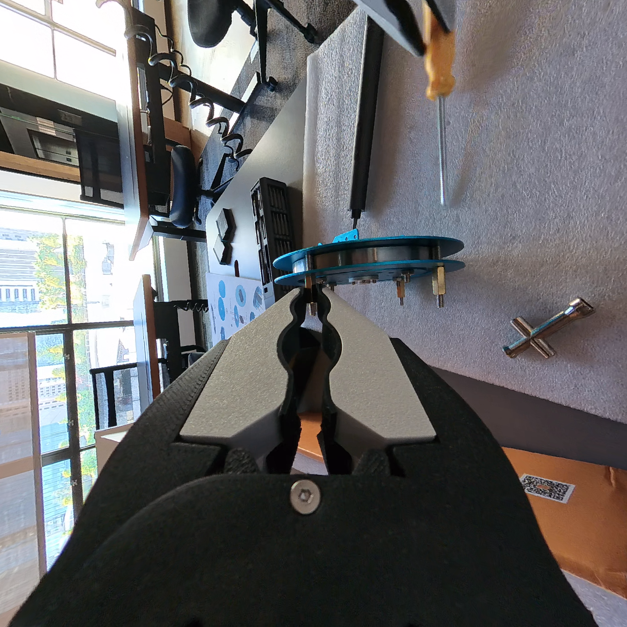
Input: is the black bit case at (275, 234) nearer to camera compared to the blue two-disc assembly at (368, 261)
Output: nope
Input: how far is the black bit case at (275, 234) from the blue two-disc assembly at (368, 261) in real life
Use cm. A rough figure will do.
Output: 23 cm
Input: Which sits in front relative to the camera, pixel (601, 338) or pixel (473, 250)?
Output: pixel (601, 338)
Input: Find the depth of pixel (192, 121). Use cm. A rough figure will do.
Output: 295 cm
